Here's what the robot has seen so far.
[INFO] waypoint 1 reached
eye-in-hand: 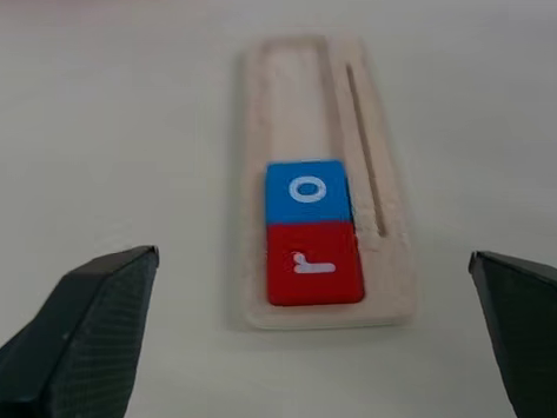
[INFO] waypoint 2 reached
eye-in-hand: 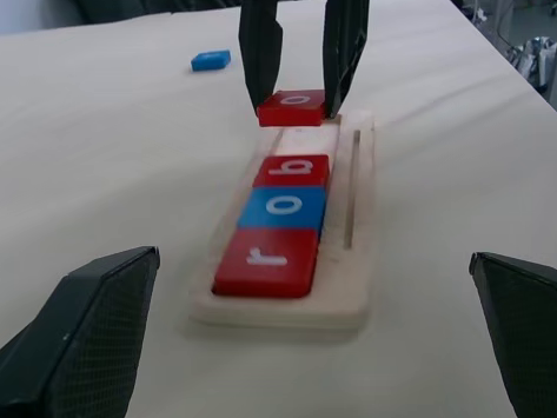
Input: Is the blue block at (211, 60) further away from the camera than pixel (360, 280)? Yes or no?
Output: Yes
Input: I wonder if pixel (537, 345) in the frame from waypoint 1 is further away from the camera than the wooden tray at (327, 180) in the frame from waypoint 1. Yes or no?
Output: No
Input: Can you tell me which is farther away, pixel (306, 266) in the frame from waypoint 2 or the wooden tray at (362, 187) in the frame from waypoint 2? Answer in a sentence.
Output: The wooden tray at (362, 187) in the frame from waypoint 2 is the more distant one.
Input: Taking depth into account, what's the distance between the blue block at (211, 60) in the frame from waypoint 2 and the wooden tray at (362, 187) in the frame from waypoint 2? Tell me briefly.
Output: Around 24.3 centimeters.
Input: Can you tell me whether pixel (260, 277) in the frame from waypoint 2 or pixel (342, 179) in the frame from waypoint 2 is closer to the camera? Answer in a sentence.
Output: Pretty sure it's pixel (260, 277) in the frame from waypoint 2.
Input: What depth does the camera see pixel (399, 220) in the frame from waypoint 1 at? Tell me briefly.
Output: Maybe 18.1 centimeters.
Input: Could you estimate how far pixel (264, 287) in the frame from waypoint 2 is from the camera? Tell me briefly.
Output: 14.1 centimeters.
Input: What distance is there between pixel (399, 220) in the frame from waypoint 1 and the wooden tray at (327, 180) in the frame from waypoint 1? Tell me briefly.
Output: ~3.3 centimeters
